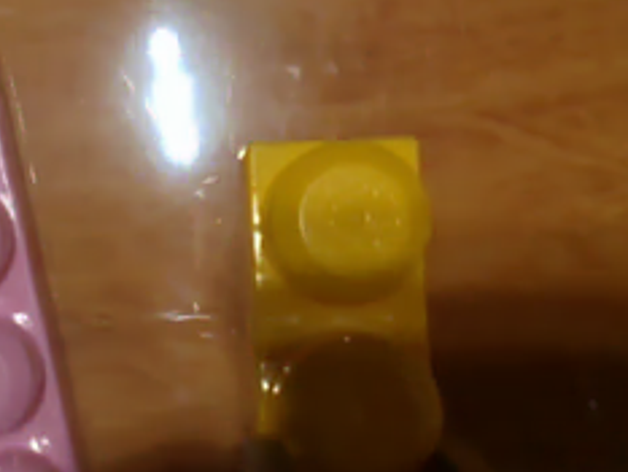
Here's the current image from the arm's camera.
> I'd like to know the distance between the spot at pixel (427, 90) and the spot at pixel (621, 378). In m, please. Digits only.
0.082
> From the spot at pixel (529, 230), how far is the spot at pixel (227, 184) (m)? Digits only.
0.072
> Camera-to-spot at pixel (621, 378) range (m)? Digits only.
0.303
> What's the range from the camera to the spot at pixel (427, 6) (m)? Digits only.
0.296
> Guess how far the spot at pixel (529, 230) is from the lens. In m, please. Digits only.
0.299
> What is the distance between the camera and the spot at pixel (227, 184) (m)? Digits only.
0.293
